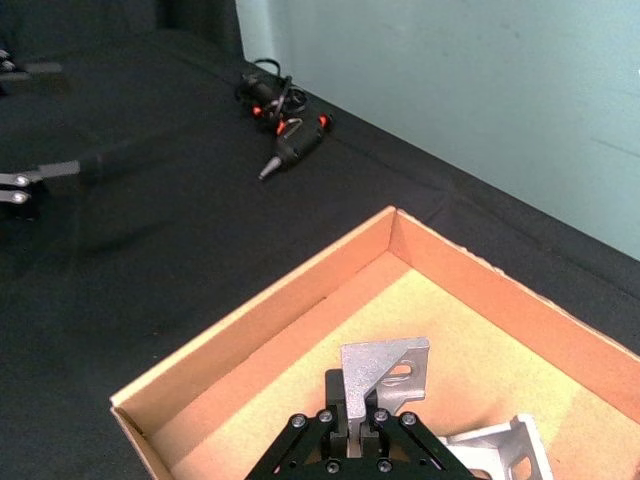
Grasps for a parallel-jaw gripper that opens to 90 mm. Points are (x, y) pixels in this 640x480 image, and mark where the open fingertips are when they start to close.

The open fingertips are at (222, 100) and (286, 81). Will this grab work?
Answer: No

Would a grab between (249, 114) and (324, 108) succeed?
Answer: No

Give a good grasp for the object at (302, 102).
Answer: [[250, 122], [320, 100]]

